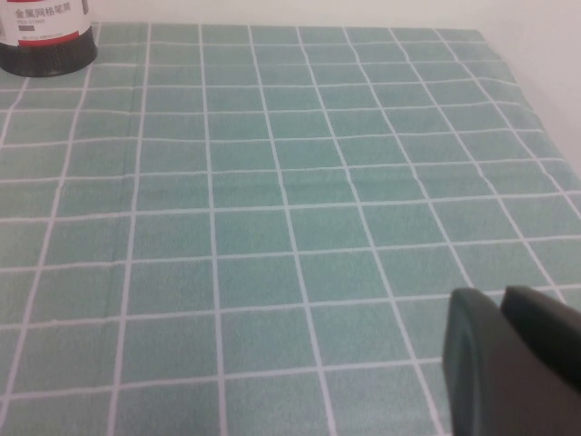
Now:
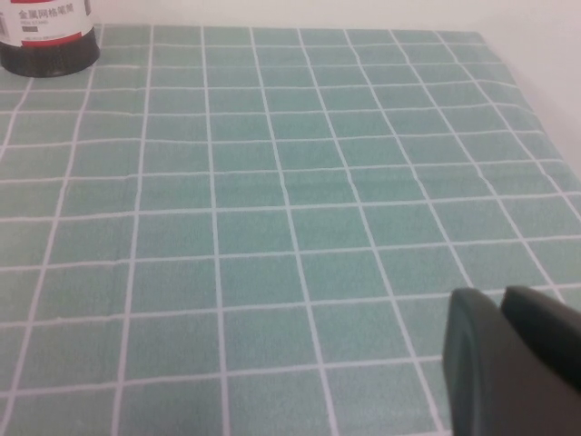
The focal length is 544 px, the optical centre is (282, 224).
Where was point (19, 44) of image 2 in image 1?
[16, 43]
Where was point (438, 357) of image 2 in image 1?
[438, 359]
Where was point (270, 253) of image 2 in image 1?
[269, 254]
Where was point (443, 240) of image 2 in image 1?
[443, 240]
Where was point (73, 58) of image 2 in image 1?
[70, 57]
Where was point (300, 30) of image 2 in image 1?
[298, 28]
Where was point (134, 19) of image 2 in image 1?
[132, 17]
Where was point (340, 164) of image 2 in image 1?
[340, 164]
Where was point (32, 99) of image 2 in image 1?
[28, 98]
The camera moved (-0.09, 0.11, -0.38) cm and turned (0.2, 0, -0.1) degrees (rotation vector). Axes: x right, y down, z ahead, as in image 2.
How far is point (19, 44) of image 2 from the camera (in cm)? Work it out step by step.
Same point in image 1: (16, 43)
Lens distortion: small
Without the rotation = (16, 43) rotated by (-0.2, 0, 0.1) degrees = (17, 45)
Disparity in x = 17 - 19 = -2 px, too small to triangulate
Estimated depth ≈ 44.5 cm
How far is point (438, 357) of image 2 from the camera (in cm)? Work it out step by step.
Same point in image 1: (438, 359)
Lens distortion: small
Without the rotation = (438, 359) rotated by (-0.2, 0, 0.1) degrees = (438, 361)
Disparity in y = 361 - 357 = 4 px, too small to triangulate
Estimated depth ≈ 28.7 cm
